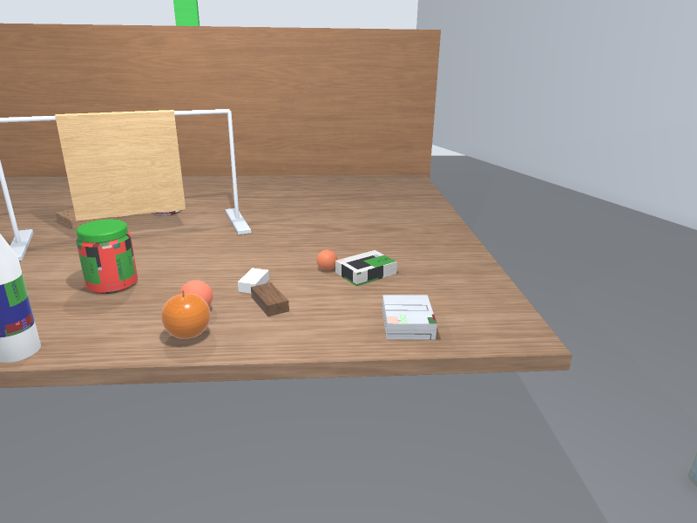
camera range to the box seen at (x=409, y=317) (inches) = 30.9
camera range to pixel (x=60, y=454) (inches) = 61.1
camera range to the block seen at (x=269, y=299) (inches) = 33.5
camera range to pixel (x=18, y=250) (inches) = 41.1
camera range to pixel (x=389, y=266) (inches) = 38.3
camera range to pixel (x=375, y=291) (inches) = 36.5
